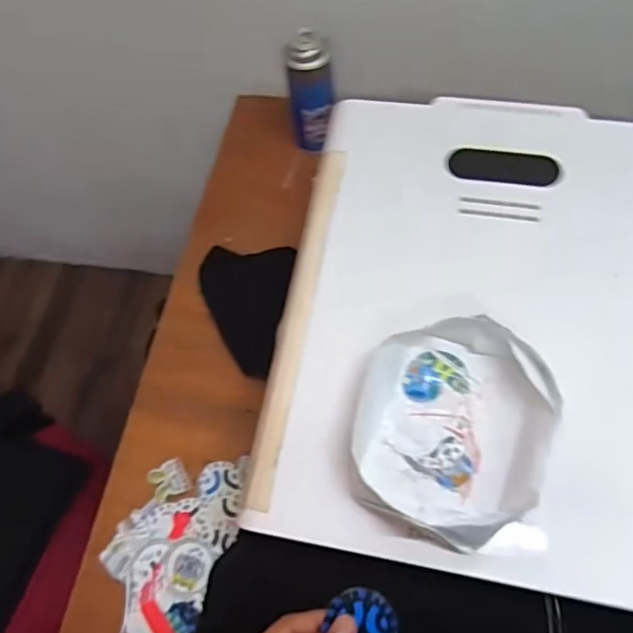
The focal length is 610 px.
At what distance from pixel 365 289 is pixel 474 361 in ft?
0.418

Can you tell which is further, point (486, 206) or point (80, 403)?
point (80, 403)

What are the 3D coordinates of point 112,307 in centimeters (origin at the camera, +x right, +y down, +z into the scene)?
(-55.3, -2.5, 166.4)

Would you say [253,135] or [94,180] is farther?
[94,180]

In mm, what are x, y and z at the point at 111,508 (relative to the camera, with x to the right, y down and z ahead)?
(-242, 227, 722)

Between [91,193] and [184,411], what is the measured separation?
1436 millimetres

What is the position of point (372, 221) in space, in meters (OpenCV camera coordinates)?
(0.060, -0.101, 0.655)

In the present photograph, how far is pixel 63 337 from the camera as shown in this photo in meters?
1.660

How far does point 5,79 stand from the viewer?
2.008 metres

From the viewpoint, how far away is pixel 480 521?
49.6 cm

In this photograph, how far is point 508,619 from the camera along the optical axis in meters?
0.623

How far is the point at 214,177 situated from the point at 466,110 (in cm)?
37.7

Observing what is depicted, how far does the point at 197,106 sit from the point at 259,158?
5.109 feet

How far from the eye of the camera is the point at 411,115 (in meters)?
0.702

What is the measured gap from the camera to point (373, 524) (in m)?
0.541

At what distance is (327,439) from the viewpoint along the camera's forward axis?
1.852 feet

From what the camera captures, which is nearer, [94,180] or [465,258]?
[465,258]

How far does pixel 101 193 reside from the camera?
6.492ft

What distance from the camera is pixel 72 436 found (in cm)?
159.6

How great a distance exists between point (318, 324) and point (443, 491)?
19.7cm

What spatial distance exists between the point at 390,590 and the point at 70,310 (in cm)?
129.8

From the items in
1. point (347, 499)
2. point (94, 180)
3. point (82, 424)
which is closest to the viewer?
point (347, 499)

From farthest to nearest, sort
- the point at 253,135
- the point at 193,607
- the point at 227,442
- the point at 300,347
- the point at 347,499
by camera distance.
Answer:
the point at 253,135 → the point at 227,442 → the point at 193,607 → the point at 300,347 → the point at 347,499
